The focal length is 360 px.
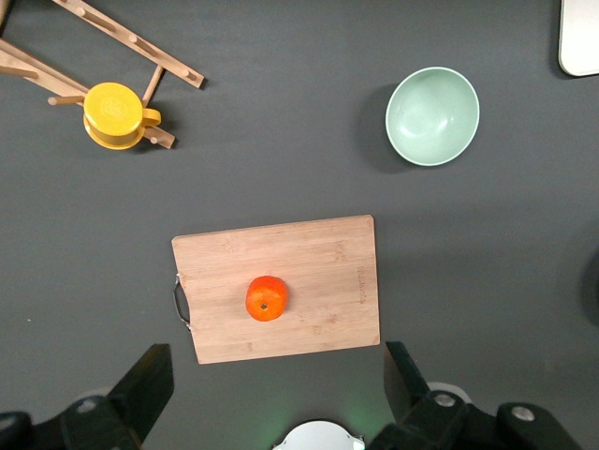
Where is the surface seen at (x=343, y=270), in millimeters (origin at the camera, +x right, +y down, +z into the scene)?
(69, 70, 616)

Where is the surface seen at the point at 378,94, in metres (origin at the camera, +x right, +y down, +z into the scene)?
(0.117, -0.207, 0.556)

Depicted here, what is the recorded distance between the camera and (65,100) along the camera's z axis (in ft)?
1.462

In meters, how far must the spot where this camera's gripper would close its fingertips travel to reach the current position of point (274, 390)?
0.580

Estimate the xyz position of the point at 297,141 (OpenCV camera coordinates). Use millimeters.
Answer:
(-8, -138, 571)

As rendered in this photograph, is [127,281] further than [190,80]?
Yes

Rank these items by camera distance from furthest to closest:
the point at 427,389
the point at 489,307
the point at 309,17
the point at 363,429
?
the point at 363,429, the point at 489,307, the point at 309,17, the point at 427,389

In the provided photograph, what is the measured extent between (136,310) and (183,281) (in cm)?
11.1

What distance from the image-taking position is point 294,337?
64.9 cm

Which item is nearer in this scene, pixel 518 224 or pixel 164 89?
pixel 164 89

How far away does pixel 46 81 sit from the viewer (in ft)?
1.582

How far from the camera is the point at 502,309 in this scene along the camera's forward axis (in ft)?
2.159

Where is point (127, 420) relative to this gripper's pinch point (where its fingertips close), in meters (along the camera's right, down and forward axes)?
(-0.045, -0.002, -0.051)

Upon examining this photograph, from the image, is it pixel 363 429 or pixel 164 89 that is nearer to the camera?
pixel 164 89

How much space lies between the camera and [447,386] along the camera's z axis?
2.290 feet

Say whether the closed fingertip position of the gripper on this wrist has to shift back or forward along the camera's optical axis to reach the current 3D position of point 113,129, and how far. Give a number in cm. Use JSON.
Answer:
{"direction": "forward", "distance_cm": 29.0}

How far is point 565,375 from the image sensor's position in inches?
27.56

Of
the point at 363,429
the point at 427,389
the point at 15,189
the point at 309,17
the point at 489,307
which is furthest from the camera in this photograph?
the point at 363,429

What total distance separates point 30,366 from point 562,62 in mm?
1029

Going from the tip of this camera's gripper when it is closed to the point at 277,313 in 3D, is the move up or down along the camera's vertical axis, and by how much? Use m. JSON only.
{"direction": "down", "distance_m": 0.071}

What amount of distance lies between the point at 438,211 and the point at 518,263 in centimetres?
18.2

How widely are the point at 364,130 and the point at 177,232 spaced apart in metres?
0.346

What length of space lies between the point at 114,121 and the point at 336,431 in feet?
2.152

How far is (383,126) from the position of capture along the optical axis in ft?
1.866

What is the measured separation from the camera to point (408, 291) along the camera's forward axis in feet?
2.109

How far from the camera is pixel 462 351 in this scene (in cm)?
67.8

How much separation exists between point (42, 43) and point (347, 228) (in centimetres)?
52.9
